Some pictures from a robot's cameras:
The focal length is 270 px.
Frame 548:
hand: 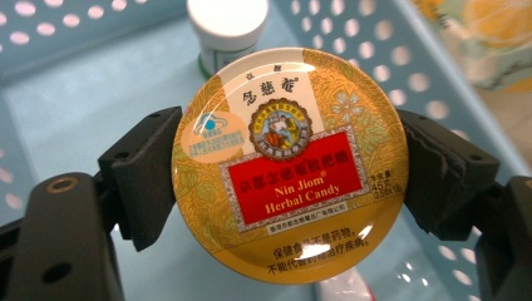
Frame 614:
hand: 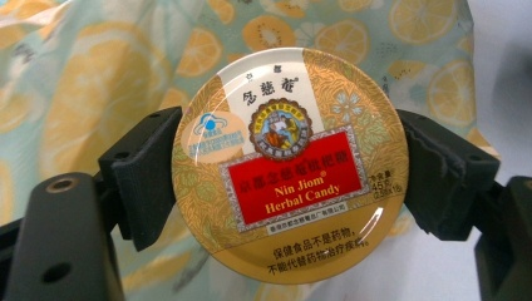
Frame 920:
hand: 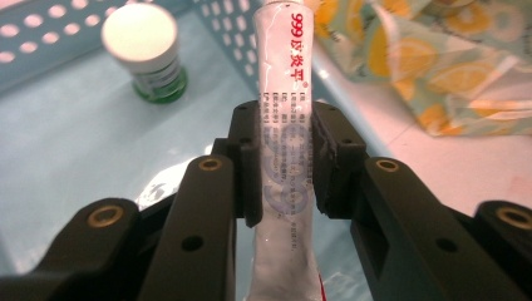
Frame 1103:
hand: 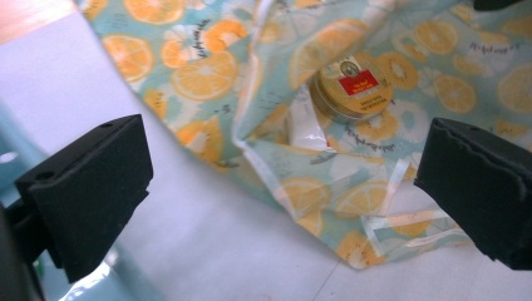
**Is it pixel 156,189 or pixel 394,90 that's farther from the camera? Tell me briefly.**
My answer is pixel 394,90.

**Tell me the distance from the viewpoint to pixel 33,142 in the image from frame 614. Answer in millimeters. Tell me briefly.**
Around 189 mm.

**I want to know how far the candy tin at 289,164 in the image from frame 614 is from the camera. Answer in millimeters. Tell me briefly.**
Close to 71 mm.

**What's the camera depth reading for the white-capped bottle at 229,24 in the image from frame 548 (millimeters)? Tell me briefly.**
133 mm.

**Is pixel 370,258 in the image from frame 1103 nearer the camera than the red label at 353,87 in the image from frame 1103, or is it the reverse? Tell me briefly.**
pixel 370,258 in the image from frame 1103

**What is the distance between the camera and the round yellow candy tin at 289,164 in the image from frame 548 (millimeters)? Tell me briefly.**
Close to 71 mm.

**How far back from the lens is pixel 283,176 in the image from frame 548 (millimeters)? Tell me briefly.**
71 mm from the camera.

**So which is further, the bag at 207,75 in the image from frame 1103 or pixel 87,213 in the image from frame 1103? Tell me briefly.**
I'd go with the bag at 207,75 in the image from frame 1103.

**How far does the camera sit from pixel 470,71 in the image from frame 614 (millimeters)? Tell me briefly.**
210 mm.

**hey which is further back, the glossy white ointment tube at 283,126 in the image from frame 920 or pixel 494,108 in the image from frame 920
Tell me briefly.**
That would be pixel 494,108 in the image from frame 920.

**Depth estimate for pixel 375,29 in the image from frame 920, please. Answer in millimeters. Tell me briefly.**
The depth is 186 mm.

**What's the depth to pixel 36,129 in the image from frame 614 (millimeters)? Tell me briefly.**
The depth is 193 mm.

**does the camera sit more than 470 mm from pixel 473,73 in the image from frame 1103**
No.

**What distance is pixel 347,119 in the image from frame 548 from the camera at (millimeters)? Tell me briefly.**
Approximately 72 mm.

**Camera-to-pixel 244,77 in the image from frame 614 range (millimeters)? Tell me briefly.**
About 71 mm from the camera.

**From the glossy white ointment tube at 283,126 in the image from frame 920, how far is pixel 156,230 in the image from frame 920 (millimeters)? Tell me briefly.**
Approximately 51 mm.

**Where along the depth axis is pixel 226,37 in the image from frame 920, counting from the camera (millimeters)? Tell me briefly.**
I'd estimate 197 mm.

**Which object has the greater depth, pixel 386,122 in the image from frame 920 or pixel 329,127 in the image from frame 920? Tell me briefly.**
Pixel 386,122 in the image from frame 920 sits farther back.

